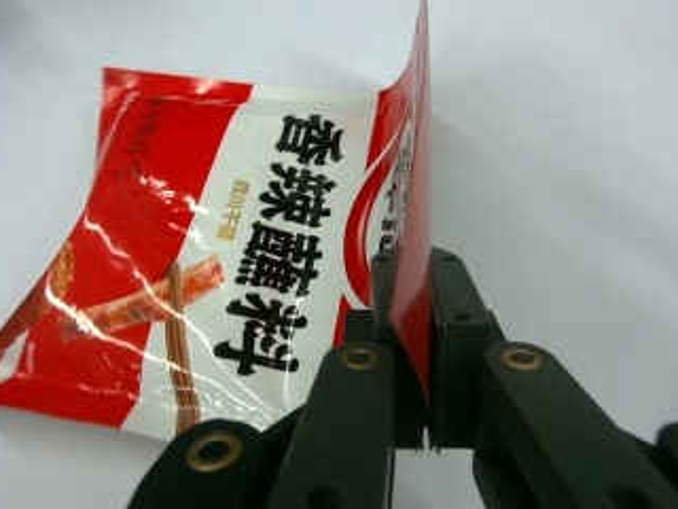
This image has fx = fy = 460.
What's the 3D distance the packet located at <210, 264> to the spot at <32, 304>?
5.7 centimeters
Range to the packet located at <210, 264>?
16.4 centimeters
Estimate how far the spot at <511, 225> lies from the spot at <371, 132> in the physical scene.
7.1 centimeters
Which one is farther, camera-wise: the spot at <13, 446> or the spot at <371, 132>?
the spot at <371, 132>
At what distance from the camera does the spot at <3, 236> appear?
19.7 centimeters
